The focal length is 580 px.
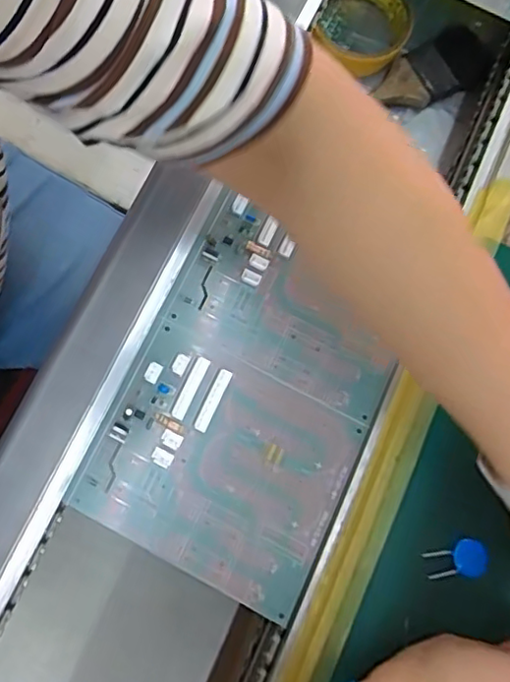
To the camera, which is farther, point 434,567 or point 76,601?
point 76,601

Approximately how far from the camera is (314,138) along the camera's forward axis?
240mm

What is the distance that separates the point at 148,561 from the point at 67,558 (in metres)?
0.060

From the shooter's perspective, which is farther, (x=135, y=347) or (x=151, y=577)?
(x=151, y=577)

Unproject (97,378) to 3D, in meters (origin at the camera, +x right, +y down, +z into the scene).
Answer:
(-0.098, 0.022, 0.353)

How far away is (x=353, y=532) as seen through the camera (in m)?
0.373

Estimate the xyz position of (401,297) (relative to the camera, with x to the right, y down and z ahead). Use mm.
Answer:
(69, -23, 294)

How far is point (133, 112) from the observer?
22.2 centimetres

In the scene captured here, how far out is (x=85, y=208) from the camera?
517 mm

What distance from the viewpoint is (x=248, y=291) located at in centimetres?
37.9

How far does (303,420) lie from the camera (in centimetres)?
38.1

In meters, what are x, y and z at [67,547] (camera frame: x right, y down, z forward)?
(-0.141, 0.149, 0.444)

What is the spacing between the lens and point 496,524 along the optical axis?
0.386 m

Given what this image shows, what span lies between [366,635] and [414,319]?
7.11 inches

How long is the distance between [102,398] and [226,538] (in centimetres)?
11.0

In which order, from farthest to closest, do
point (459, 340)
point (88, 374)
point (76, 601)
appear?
point (76, 601)
point (88, 374)
point (459, 340)

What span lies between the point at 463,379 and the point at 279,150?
0.142 metres

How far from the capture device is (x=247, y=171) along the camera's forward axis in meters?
0.270

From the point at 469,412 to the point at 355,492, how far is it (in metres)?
0.099

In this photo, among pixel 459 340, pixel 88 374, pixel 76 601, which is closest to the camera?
pixel 459 340

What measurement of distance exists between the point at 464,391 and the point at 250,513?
146 mm

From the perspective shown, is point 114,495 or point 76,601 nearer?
point 114,495

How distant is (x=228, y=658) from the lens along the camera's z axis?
0.405 m
